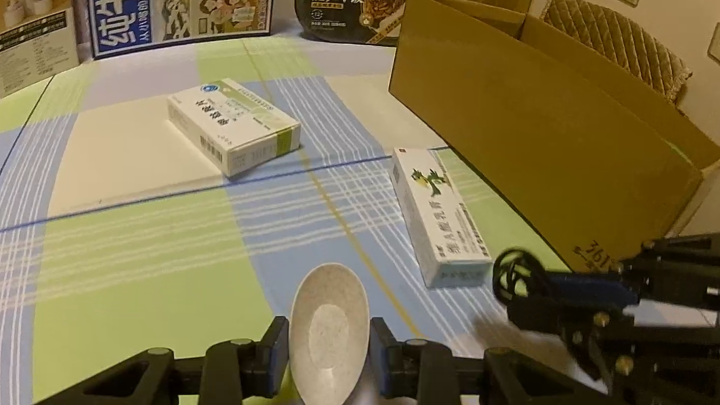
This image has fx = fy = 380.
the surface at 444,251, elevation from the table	2.8 cm
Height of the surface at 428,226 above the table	2.7 cm
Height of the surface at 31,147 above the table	0.0 cm
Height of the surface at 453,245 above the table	2.8 cm
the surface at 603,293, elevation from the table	8.3 cm
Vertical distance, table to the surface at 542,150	6.6 cm
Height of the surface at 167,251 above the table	0.0 cm
